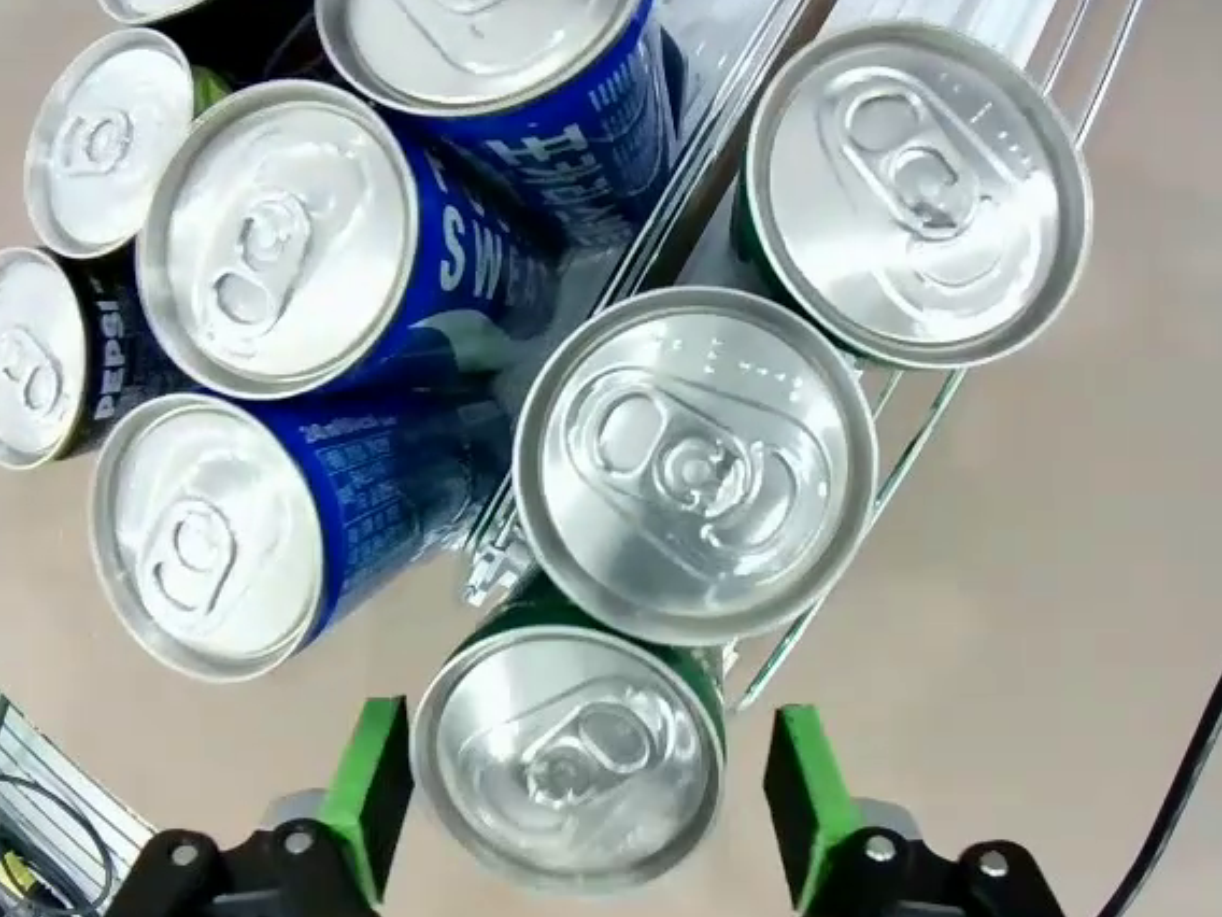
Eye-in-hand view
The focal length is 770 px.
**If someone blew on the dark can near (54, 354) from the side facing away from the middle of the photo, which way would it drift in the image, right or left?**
right

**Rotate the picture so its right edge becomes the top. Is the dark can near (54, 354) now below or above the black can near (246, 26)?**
below

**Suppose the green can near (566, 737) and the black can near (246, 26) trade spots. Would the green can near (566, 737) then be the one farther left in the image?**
yes

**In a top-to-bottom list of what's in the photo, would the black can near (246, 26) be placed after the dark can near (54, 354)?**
no

